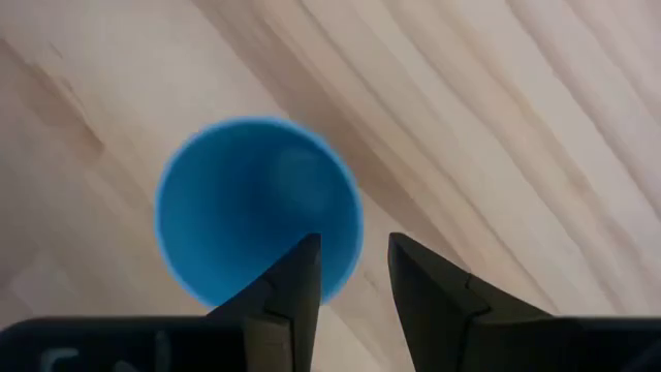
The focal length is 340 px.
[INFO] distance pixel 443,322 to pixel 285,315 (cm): 3
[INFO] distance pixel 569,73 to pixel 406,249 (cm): 19
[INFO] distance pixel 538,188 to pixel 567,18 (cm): 10
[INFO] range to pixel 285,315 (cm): 6
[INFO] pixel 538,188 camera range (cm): 21
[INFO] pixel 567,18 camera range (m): 0.20
